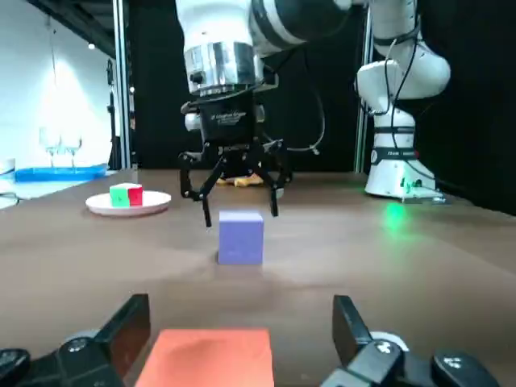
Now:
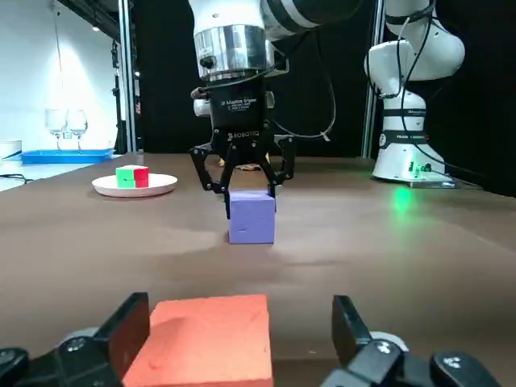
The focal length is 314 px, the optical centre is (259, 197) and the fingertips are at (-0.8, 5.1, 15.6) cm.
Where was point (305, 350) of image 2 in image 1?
[299, 375]
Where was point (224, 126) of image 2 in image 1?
[214, 139]
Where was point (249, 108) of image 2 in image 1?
[239, 122]
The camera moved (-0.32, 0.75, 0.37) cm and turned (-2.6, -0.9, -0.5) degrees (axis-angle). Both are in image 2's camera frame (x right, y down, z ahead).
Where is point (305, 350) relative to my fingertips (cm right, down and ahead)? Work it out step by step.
Match in image 1: (299, 375)
Lens distortion: small
Corrected for the turn = (299, 375) rotated by (2.6, 0.9, 0.5) degrees = (302, 357)
Shift in y = 357 − 350 = 7 px, too small to triangulate
Depth ≈ 22.3 cm
Right of the camera = (x − centre x) × depth / focal length = (305 − 259) × 22.3 / 314 = 3.3 cm
Down from the camera = (y − centre y) × depth / focal length = (350 − 197) × 22.3 / 314 = 10.9 cm
From the fingertips = (right, down, depth) − fingertips = (3.3, 10.9, 22.3) − (-0.8, 5.1, 15.6) = (4.1, 5.8, 6.7) cm
Would closing now pinch that exact spot? no
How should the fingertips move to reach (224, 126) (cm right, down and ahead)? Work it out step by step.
Match in image 1: (214, 139)
Lens distortion: small
Corrected for the turn = (214, 139) rotated by (2.6, 0.9, 0.5) degrees = (219, 124)
Shift in x = 219 − 224 = -5 px, too small to triangulate
Depth ≈ 38.4 cm
Right of the camera = (x − centre x) × depth / focal length = (224 − 259) × 38.4 / 314 = -4.3 cm
Down from the camera = (y − centre y) × depth / focal length = (126 − 197) × 38.4 / 314 = -8.7 cm
From the fingertips = (right, down, depth) − fingertips = (-4.3, -8.7, 38.4) − (-0.8, 5.1, 15.6) = (-3.5, -13.8, 22.8) cm
Would closing now pinch that exact spot? no
